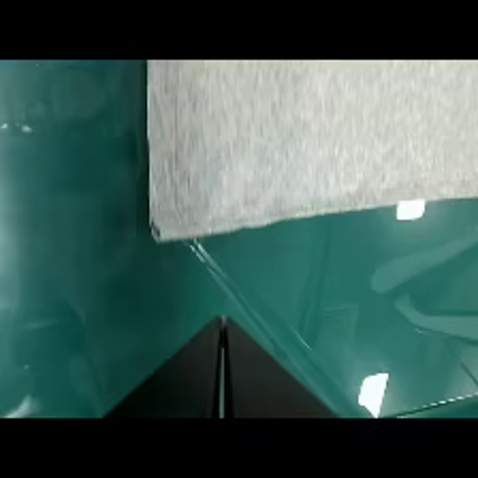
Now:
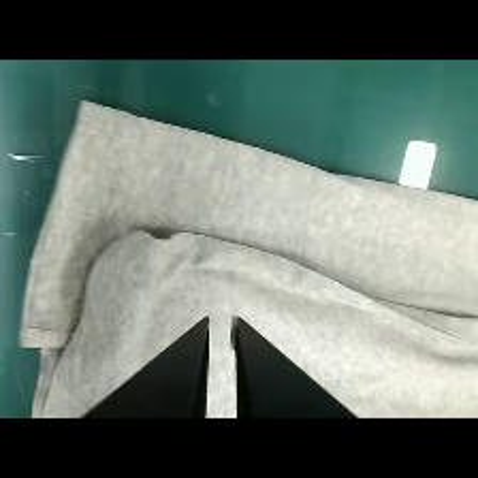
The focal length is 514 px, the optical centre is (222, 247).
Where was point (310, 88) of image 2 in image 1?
out of view
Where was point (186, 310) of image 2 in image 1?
out of view
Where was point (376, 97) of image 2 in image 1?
out of view
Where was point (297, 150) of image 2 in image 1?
out of view
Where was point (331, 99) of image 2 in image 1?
out of view
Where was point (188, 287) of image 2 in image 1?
out of view
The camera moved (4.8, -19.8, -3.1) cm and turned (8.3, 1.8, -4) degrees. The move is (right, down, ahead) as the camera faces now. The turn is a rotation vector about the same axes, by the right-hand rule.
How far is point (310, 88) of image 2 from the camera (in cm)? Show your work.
Same point in image 1: out of view, so can't triangulate
Estimated depth ≈ 27.8 cm
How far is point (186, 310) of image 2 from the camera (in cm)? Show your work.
Same point in image 1: out of view, so can't triangulate
Estimated depth ≈ 27.8 cm
